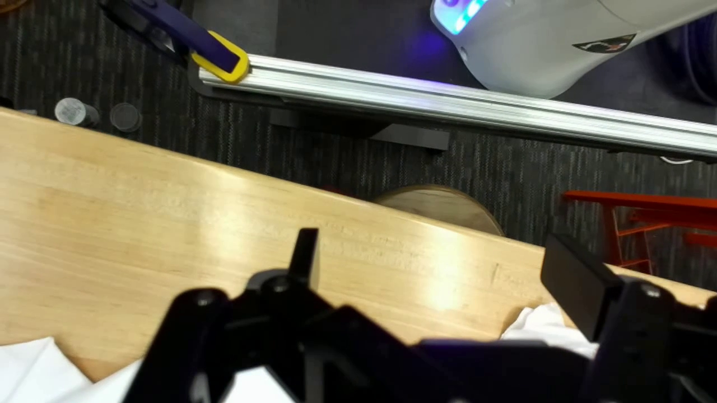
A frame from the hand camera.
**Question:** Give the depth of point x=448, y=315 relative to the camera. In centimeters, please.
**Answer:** Roughly 39 centimeters

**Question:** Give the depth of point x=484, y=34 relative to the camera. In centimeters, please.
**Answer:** Roughly 35 centimeters

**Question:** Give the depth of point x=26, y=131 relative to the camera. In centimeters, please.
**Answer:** Roughly 34 centimeters

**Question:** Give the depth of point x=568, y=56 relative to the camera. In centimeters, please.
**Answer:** Roughly 31 centimeters

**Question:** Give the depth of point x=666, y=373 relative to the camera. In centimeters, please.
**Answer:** Roughly 8 centimeters

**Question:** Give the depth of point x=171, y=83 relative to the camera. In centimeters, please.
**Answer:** Roughly 132 centimeters

